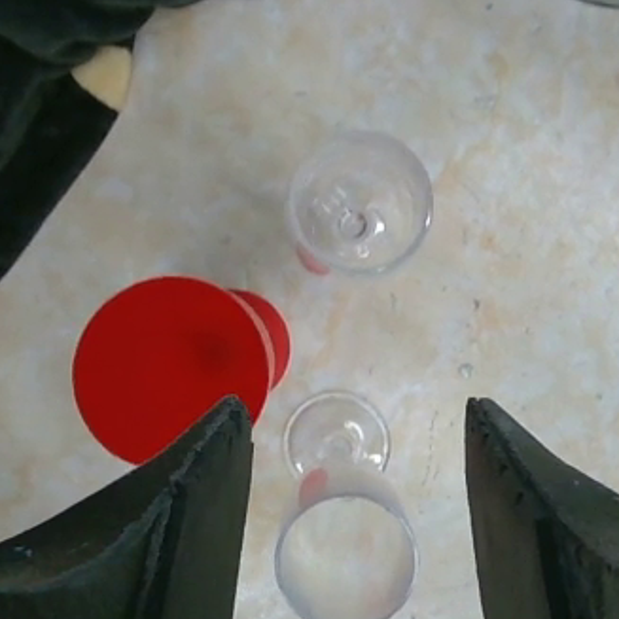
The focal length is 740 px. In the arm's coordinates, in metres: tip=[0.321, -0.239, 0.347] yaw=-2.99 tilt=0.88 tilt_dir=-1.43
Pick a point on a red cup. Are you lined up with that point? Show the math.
Red cup: pixel (175, 345)
Going straight down, the gripper lands at: (360, 356)
Error right in the image ~ -0.078 m
Error up in the image ~ 0.011 m
Image right, in the arm's axes = (cos(yaw), sin(yaw)) = (cos(-2.99), sin(-2.99)) = (-0.989, -0.151)
Image up, in the arm's axes = (-sin(yaw), cos(yaw)) = (0.151, -0.989)
Move = error right * image right + error up * image up = -0.078 * (-0.989, -0.151) + 0.011 * (0.151, -0.989) = (0.079, 0.001) m
Goal = tip + move = (0.321, -0.239) + (0.079, 0.001) = (0.400, -0.238) m
Distance to move = sqrt(0.079**2 + 0.001**2) = 0.079 m
Lined up (within 0.02 m)? 0.079 >= 0.02, so no
